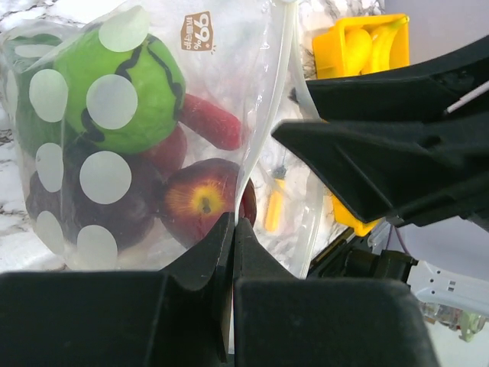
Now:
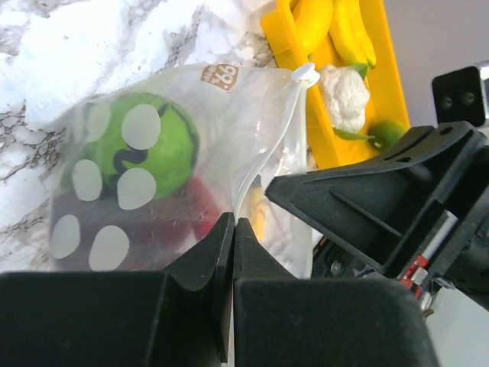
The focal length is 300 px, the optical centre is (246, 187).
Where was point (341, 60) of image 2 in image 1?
hidden
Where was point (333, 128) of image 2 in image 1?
hidden
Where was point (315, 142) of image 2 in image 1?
hidden
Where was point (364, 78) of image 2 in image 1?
hidden
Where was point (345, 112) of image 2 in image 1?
hidden
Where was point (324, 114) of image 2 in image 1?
hidden
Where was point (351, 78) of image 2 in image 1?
hidden
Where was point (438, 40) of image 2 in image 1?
hidden
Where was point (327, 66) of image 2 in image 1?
hidden
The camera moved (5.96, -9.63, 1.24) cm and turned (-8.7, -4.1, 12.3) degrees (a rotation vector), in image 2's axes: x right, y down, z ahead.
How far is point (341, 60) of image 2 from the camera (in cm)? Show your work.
Same point in image 1: hidden, so can't triangulate
Depth ≈ 54.6 cm
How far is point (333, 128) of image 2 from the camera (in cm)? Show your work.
Same point in image 1: hidden, so can't triangulate
Depth ≈ 46.6 cm
